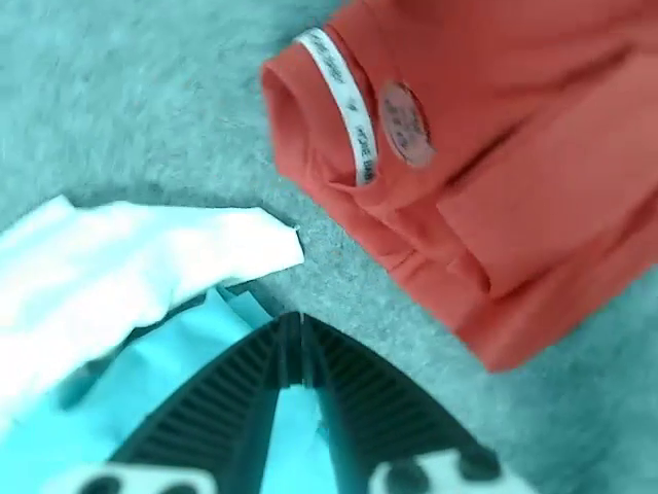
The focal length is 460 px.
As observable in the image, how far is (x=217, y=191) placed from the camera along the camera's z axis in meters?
0.238

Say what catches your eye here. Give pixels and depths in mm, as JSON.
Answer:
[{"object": "teal shirt", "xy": [142, 387], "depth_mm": 213}, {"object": "white shirt", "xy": [123, 269], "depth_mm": 203}]

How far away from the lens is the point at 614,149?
0.197 meters

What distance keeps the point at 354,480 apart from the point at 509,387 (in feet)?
0.586

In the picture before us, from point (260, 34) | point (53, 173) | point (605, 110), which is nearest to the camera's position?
point (605, 110)

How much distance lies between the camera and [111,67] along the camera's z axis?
0.235 meters

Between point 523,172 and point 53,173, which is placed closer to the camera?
point 523,172

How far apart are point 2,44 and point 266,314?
0.650 ft

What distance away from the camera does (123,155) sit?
24.2 cm

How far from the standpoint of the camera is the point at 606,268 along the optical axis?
8.25 inches

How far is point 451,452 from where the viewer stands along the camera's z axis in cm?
8.0

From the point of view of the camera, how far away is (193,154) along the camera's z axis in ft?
0.777

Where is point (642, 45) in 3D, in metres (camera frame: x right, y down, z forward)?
(0.131, -0.084, 0.192)

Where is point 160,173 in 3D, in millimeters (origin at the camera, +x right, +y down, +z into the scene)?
(-86, -39, 241)

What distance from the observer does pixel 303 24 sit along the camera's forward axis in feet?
0.716

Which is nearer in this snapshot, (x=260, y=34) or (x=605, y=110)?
(x=605, y=110)

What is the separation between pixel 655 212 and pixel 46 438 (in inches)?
11.15

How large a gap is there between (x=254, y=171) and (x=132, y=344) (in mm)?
102
